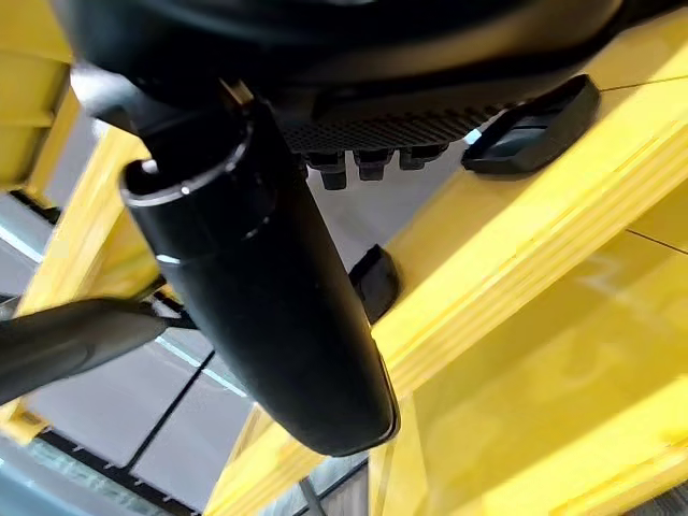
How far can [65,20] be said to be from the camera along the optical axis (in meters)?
0.044

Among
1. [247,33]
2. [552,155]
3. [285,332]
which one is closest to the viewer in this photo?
[247,33]

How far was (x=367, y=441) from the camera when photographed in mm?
90

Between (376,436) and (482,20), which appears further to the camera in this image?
(376,436)

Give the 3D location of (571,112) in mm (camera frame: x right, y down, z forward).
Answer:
(258, -175, 365)

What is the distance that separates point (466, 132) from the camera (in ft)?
0.230

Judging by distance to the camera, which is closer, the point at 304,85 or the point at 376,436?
the point at 304,85

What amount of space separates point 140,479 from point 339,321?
731 millimetres

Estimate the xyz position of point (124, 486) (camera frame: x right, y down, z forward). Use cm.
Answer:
(-37.2, 37.3, 55.1)

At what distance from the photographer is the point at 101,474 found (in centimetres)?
54.2

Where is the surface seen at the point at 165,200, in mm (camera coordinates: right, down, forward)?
(-27, -10, 49)

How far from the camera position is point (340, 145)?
7.5cm

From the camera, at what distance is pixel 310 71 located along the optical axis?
49 mm

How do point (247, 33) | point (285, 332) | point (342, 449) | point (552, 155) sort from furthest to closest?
point (552, 155)
point (342, 449)
point (285, 332)
point (247, 33)

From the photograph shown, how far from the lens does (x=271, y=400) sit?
0.075 metres

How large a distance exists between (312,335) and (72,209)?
405 mm

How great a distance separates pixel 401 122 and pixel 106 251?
41.8 cm

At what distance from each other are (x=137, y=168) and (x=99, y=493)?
2.477 ft

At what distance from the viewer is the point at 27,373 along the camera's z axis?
237 millimetres

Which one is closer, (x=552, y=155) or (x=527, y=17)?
(x=527, y=17)

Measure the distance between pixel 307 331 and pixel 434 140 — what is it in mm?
50

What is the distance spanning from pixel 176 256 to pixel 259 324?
0.062ft

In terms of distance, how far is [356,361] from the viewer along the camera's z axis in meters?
0.074
